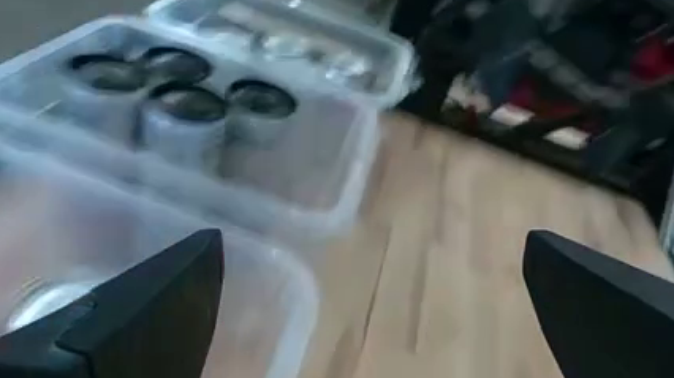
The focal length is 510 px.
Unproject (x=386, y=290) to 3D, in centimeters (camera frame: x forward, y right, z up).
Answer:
(48.3, 4.6, -9.4)

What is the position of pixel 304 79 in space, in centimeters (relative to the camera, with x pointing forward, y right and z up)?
(43.7, -2.8, 9.4)

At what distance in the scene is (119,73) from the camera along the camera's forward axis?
34.6 cm

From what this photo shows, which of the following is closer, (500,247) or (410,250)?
(410,250)

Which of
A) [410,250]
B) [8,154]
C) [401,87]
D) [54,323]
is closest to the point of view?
[54,323]

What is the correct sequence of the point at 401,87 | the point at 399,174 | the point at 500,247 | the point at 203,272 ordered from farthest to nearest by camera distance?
the point at 399,174
the point at 500,247
the point at 401,87
the point at 203,272

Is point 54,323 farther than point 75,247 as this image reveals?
No

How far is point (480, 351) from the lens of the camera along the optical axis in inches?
17.95

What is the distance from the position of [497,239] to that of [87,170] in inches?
17.81

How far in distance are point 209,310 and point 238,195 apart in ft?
0.653

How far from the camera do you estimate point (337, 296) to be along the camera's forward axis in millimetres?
459

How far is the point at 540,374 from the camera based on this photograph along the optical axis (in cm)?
45.4

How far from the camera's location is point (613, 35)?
34.1 cm

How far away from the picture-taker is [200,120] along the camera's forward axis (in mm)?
331

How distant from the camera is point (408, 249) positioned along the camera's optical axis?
21.17 inches

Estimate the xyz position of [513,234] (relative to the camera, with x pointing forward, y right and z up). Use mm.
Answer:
(614, 209, -54)

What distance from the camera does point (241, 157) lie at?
1.209 feet

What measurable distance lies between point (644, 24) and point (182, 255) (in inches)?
13.85

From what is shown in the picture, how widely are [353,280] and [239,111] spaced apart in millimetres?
204

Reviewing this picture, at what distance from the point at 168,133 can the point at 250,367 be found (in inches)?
7.11

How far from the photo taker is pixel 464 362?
44.2 centimetres

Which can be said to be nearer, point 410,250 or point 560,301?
point 560,301

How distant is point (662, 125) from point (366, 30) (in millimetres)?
339
